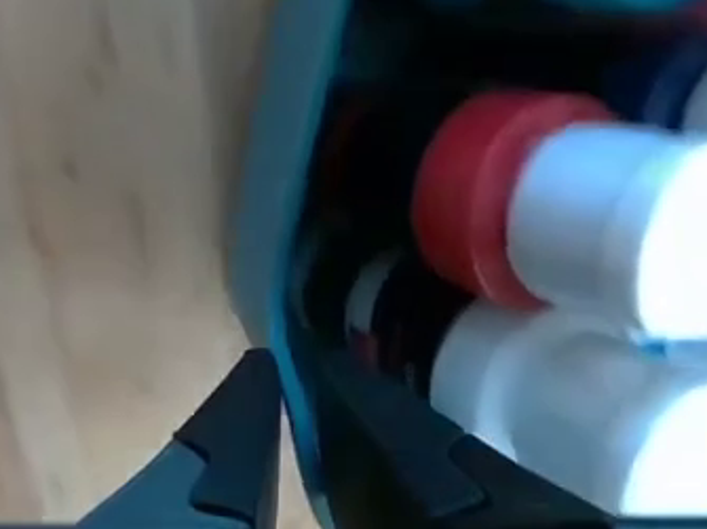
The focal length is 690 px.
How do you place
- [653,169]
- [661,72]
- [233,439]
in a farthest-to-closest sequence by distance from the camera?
1. [661,72]
2. [653,169]
3. [233,439]

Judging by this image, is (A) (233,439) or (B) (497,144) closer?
(A) (233,439)

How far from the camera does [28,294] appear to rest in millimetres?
141

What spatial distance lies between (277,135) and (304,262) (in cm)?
2.6

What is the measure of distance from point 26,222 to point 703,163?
121 millimetres

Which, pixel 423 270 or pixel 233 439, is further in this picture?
pixel 423 270

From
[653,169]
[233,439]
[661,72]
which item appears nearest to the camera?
[233,439]

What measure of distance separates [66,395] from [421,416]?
0.104 m

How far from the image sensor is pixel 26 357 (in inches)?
5.68

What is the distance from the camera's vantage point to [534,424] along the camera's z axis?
0.354 ft

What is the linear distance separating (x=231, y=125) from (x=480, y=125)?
0.066m

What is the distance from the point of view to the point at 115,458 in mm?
164

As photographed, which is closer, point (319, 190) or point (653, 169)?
point (653, 169)

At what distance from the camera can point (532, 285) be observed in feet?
0.349

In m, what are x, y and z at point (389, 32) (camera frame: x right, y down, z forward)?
(0.007, -0.048, 0.143)

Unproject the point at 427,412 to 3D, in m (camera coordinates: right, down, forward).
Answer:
(0.008, 0.017, 0.082)

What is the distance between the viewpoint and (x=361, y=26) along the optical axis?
14.1 cm

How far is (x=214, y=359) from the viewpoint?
17.1cm

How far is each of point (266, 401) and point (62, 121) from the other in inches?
3.39

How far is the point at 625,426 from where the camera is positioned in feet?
0.329

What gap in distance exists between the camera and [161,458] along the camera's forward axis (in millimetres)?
66

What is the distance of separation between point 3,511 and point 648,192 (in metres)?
0.150

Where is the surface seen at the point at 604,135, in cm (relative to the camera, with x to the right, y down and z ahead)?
(3.5, -1.9, 10.5)
